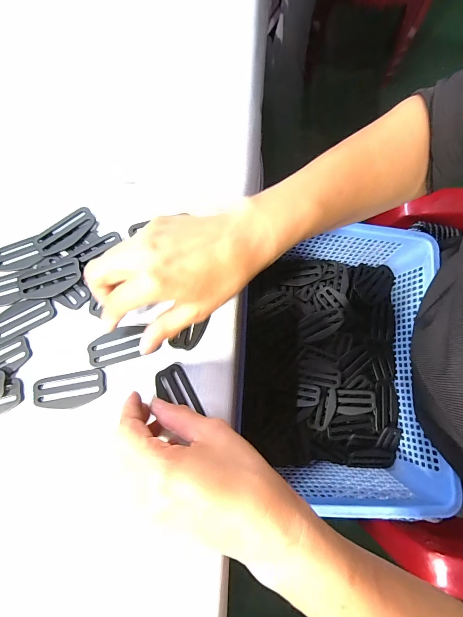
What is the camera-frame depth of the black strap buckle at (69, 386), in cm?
25.7
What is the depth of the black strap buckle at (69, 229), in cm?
28.8
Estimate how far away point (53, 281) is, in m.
0.273
